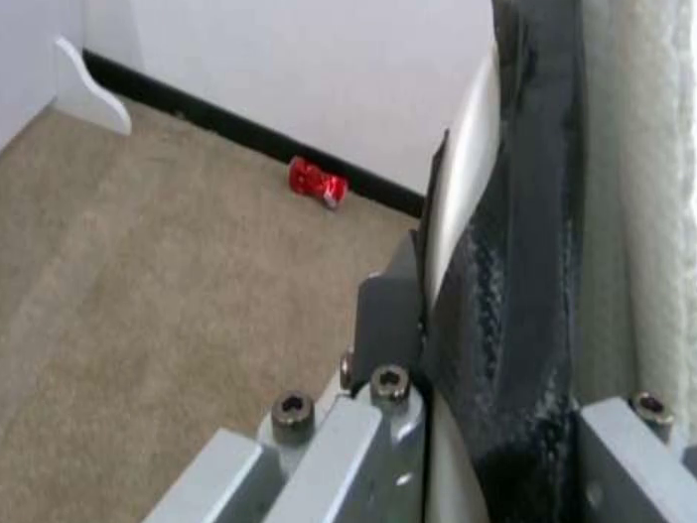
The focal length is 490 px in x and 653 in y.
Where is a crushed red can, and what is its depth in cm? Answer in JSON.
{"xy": [317, 183], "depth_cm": 110.6}
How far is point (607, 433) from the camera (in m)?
0.08
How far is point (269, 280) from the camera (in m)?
0.92
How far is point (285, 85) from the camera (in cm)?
108.4
